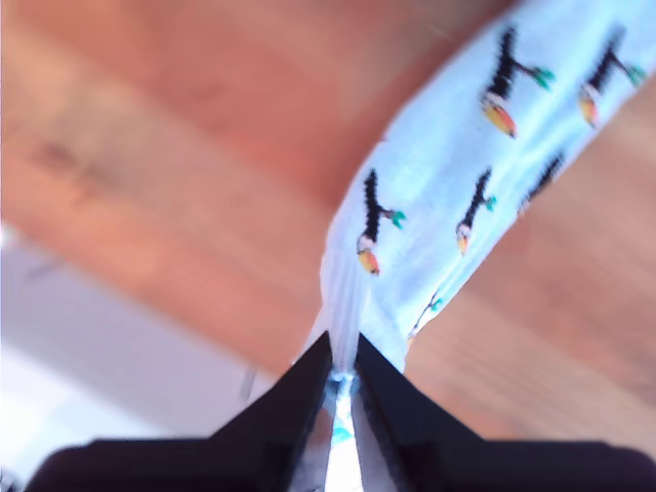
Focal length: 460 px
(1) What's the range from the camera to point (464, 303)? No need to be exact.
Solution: 200 millimeters
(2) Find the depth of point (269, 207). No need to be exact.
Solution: 193 millimeters
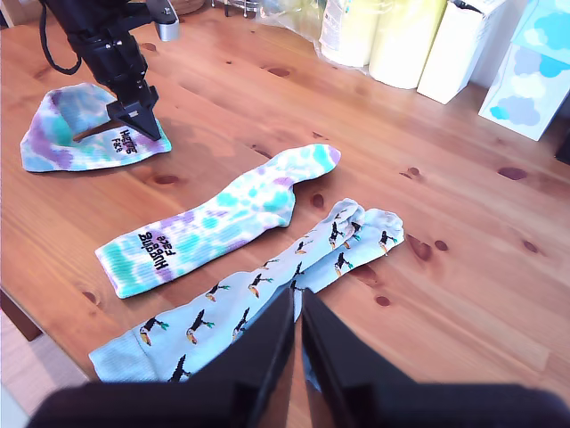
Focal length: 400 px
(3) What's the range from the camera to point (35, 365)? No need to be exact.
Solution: 1049 millimeters
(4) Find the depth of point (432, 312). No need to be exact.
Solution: 395 millimeters
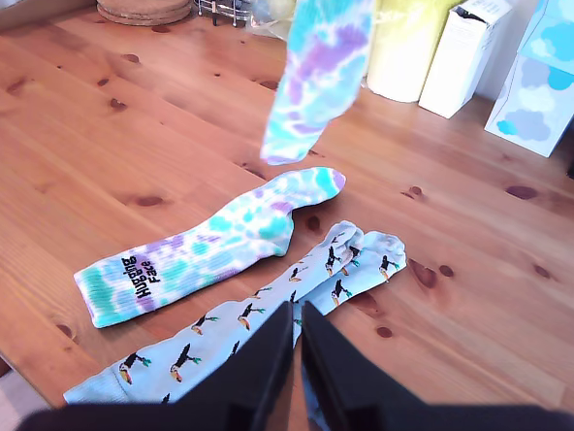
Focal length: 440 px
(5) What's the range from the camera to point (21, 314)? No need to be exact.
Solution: 385 millimeters
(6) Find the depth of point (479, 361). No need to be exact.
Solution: 385 millimeters
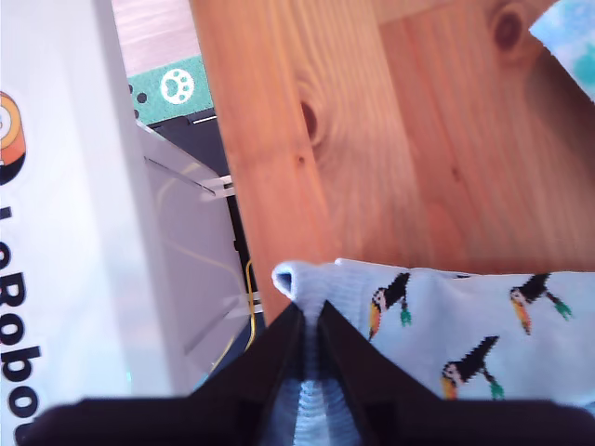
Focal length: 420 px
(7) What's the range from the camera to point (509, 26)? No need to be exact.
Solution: 189 millimeters
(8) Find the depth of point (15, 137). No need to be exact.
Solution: 201 millimeters
